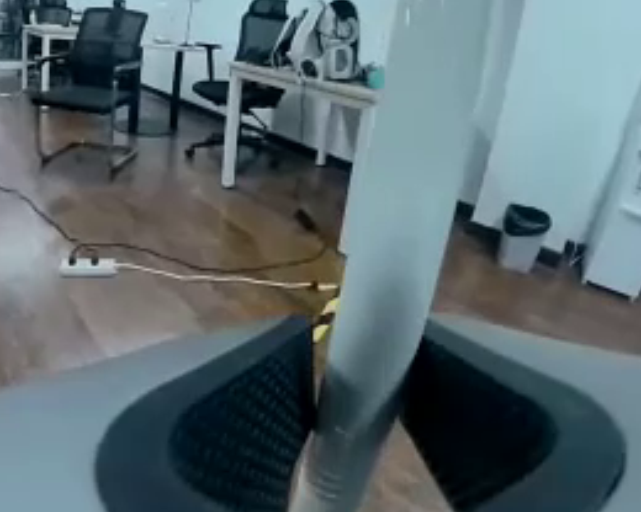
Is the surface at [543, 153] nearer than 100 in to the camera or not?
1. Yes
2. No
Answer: 1.
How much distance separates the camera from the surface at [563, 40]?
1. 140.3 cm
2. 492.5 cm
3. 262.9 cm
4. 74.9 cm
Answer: 1.
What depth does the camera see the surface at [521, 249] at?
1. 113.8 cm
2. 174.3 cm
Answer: 2.
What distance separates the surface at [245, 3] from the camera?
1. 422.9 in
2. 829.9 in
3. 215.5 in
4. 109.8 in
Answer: 4.
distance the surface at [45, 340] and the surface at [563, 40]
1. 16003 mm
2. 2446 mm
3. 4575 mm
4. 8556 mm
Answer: 2.
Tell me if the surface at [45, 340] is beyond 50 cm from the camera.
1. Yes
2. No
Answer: 1.
